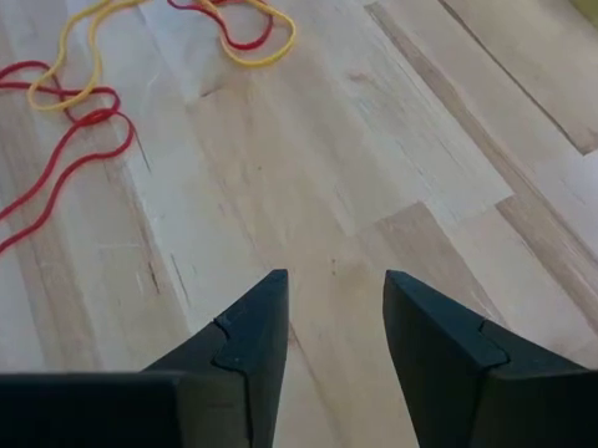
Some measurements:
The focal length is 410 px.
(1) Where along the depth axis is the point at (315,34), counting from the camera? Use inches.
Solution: Its depth is about 10.2 in.
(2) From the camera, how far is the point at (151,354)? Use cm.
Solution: It's about 19.5 cm away.
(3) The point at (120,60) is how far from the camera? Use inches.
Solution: I'd estimate 10.5 in.
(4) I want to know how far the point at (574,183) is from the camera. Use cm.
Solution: 20.6 cm.
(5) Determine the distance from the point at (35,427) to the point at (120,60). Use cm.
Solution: It's about 28.0 cm.
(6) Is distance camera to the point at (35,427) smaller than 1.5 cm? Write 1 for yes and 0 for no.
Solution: 0
